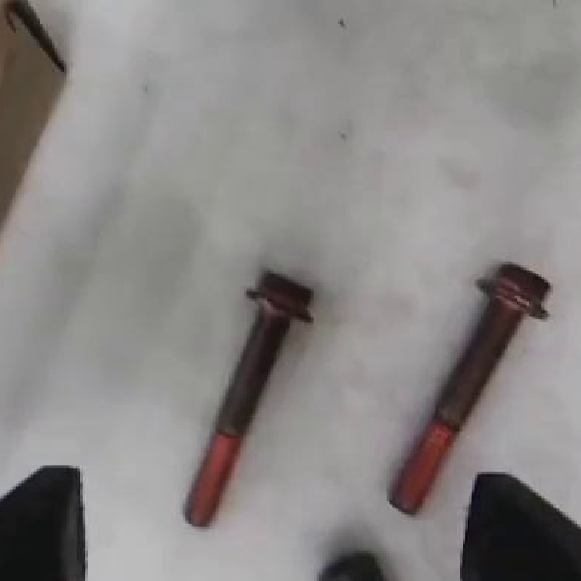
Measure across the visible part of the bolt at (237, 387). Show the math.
Real size ≈ 6.4 cm
Edges: (195, 473), (292, 280)
Size in pixels = √((292 − 195)² + (473 − 280)²) = 216 px
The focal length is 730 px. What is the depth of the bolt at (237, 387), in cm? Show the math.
Distance from the camera = focal length × real size / size in pixels = 730 × 6.4 / 216 = 21.6 cm
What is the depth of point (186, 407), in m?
0.22
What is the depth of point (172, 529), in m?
0.22
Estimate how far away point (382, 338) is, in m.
0.22
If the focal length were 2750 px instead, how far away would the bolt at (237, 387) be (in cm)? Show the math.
Distance from the camera = focal length × real size / size in pixels = 2750 × 6.4 / 216 = 81.5 cm
